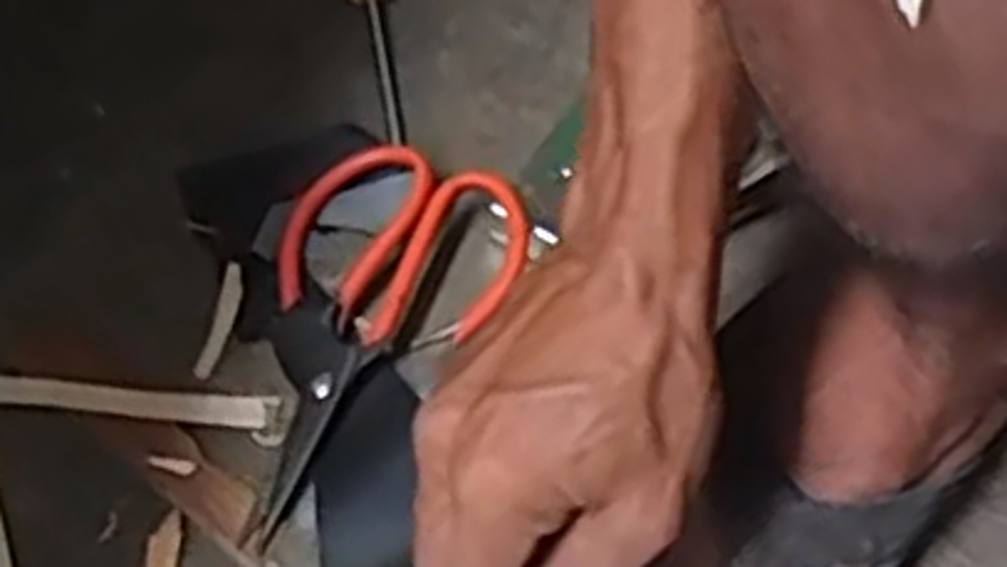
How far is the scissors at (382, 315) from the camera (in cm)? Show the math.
Edges: (532, 247), (253, 537)
Real size parallel to the image plane: about 15.9 cm
Apparent size = sqrt((532 - 253)^2 + (537 - 247)^2) = 402 px
Focal length: about 1510 px
Distance from the camera = focal length * real size / apparent size = 1510 * 15.9 / 402 = 59.7 cm
